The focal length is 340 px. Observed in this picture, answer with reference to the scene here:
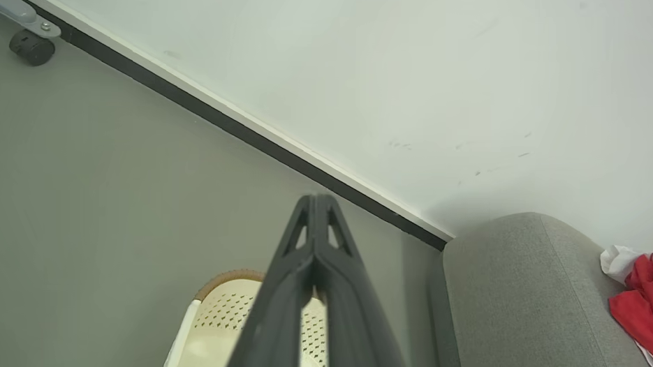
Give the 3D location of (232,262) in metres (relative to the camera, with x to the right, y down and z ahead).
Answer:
(-0.164, 0.139, 0.580)

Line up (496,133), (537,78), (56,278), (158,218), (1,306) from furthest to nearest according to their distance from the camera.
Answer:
(496,133), (537,78), (158,218), (56,278), (1,306)

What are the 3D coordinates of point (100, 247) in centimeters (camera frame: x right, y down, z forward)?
(-32.6, 9.3, 46.6)

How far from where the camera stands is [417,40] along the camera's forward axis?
0.596 metres

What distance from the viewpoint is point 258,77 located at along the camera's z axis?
0.658m

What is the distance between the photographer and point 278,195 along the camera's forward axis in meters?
0.735

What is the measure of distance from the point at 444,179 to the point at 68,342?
74.4 cm

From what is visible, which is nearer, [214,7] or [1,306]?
[1,306]

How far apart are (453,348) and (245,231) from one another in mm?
454

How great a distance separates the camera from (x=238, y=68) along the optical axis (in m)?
0.649

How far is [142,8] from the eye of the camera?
585 mm

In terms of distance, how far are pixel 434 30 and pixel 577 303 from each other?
50.2 cm

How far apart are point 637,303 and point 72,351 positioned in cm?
79.2

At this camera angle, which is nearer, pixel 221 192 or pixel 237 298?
pixel 237 298

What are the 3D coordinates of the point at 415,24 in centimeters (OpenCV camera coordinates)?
(15.3, -27.0, 58.1)

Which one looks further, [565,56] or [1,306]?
[565,56]

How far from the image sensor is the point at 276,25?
59.3cm

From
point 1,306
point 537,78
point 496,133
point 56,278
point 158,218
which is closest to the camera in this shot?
point 1,306

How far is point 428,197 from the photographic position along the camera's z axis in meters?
0.826

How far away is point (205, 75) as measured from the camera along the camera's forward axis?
0.661 m

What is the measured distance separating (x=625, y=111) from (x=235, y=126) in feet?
2.559

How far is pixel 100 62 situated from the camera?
0.646 m

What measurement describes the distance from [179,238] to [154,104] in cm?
30.0
